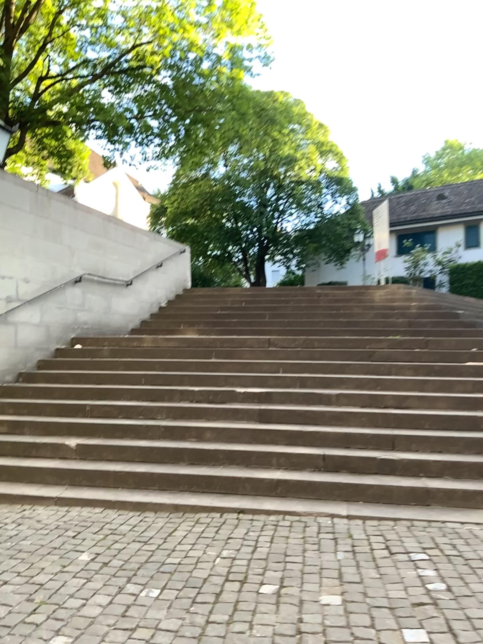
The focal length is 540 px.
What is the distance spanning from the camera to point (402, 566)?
315 cm

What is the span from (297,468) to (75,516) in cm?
184

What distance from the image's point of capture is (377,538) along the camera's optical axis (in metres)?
3.59

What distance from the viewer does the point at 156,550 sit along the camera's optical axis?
3447 millimetres

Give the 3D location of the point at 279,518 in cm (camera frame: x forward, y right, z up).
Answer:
(402, 29, -153)

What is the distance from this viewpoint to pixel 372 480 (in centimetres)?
432

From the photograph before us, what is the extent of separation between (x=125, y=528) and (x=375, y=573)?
179 centimetres

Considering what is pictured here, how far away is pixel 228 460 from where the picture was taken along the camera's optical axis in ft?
15.8

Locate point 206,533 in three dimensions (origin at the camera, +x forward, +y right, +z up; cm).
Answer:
(373, -24, -152)

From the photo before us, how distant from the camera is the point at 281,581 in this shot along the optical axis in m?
2.99

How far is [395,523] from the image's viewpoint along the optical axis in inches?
152

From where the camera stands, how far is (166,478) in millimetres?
4754

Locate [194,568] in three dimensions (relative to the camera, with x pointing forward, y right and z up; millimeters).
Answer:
(3176, -278, -1505)

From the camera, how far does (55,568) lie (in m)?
3.21
